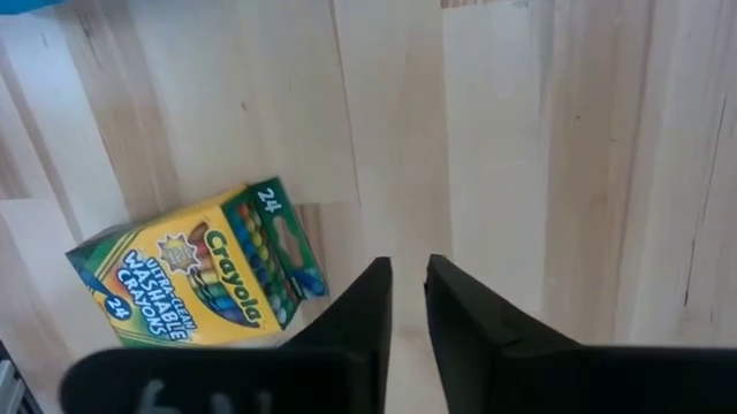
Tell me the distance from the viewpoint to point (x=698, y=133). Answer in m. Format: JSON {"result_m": 0.155}
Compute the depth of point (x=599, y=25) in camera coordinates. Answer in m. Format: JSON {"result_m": 0.146}
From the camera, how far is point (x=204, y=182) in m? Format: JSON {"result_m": 0.197}
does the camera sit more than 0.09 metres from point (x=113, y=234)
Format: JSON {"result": true}
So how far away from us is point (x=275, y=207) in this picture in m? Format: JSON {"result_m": 0.195}
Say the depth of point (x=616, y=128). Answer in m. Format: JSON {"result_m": 0.159}
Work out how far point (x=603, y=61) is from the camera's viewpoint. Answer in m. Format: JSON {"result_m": 0.151}
